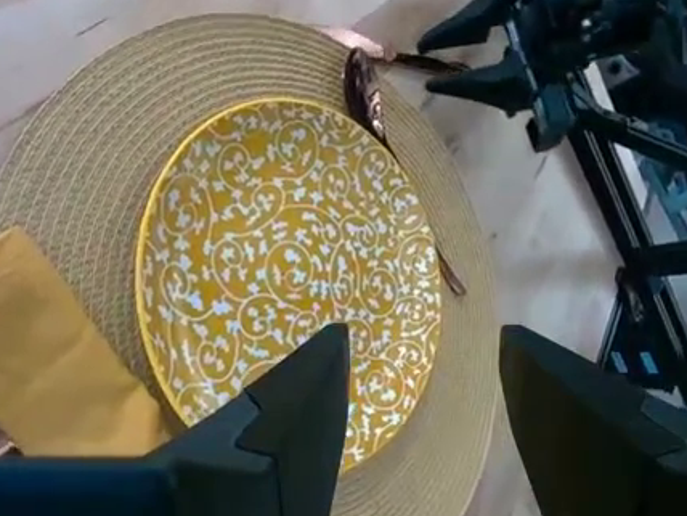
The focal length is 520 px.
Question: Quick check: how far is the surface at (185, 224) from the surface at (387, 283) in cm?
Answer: Around 15.2 centimeters, point to point.

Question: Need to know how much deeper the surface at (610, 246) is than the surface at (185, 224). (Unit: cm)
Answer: 40.1 centimeters farther.

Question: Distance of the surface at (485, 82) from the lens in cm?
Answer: It's about 41.5 centimeters away.

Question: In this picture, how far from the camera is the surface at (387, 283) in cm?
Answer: That's 36.7 centimeters.

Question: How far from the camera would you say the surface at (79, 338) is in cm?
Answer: Depth: 22.9 centimeters.

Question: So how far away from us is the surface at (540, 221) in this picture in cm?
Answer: That's 54.6 centimeters.

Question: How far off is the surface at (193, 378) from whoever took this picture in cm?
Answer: 26.1 centimeters.

